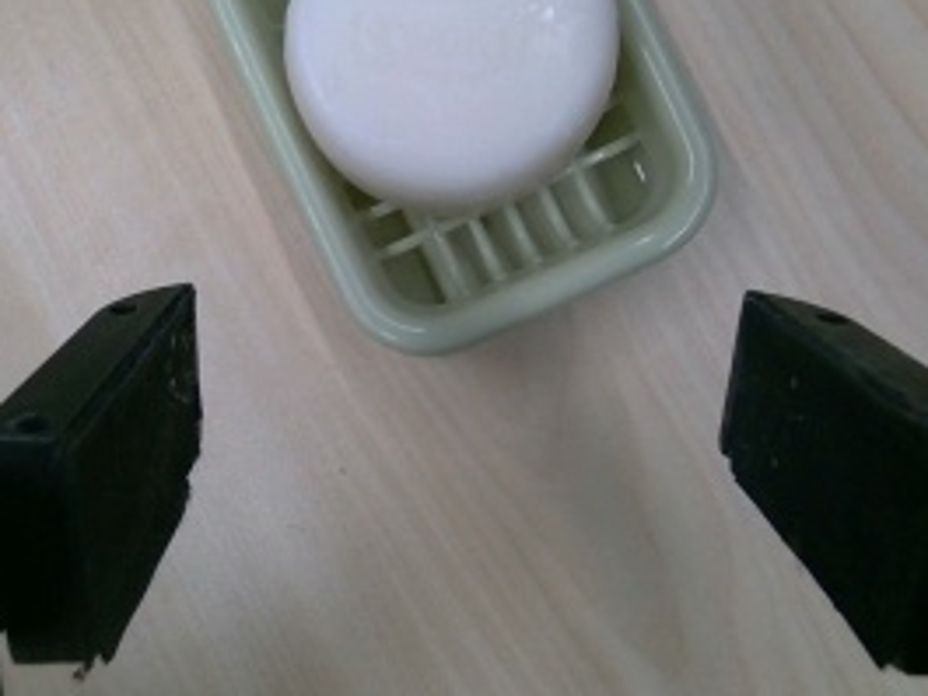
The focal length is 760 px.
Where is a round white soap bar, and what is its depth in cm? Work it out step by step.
Pixel: (453, 33)
Edges: (290, 63), (616, 17)
Size in the image = √((616 - 290)² + (63 - 17)²) = 329 px
Physical size ≈ 6.2 cm
Distance from the camera = focal length · physical size / size in the image = 760 · 6.2 / 329 = 14.3 cm
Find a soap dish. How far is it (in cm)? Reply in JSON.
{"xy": [446, 278], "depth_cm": 17.3}
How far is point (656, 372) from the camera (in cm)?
18.9
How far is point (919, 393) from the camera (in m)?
0.070
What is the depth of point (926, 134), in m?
0.185
